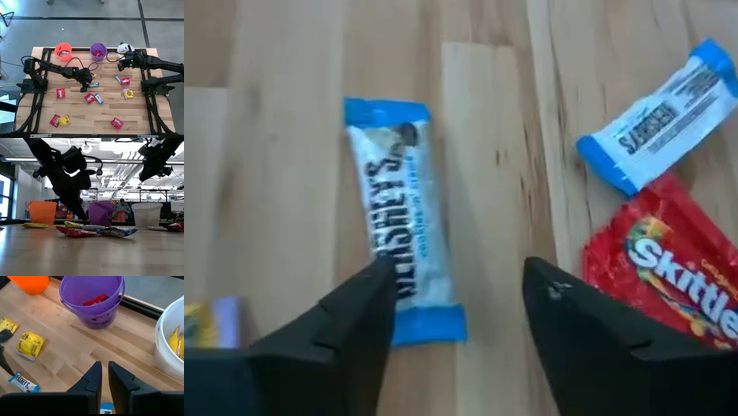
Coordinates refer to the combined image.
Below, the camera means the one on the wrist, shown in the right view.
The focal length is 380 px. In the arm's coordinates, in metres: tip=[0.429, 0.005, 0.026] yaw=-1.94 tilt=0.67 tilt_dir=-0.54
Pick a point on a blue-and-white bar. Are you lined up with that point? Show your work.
Blue-and-white bar: at (402, 225)
Spot straight below the gripper: (452, 284)
Offset right in the image ≈ -0.017 m
Offset up in the image ≈ 0.020 m
Image right, in the arm's axes = (cos(yaw), sin(yaw)) = (cos(-1.94), sin(-1.94)) = (-0.361, -0.933)
Image up, in the arm's axes = (-sin(yaw), cos(yaw)) = (0.933, -0.361)
Move = offset right * image right + offset up * image up = -0.017 * (-0.361, -0.933) + 0.020 * (0.933, -0.361) = (0.025, 0.009) m
New position = tip + move = (0.429, 0.005) + (0.025, 0.009) = (0.454, 0.014) m
Distance to move = sqrt(0.025^2 + 0.009^2) = 0.027 m
Lined up (within 0.02 m)? 0.027 >= 0.02, so no
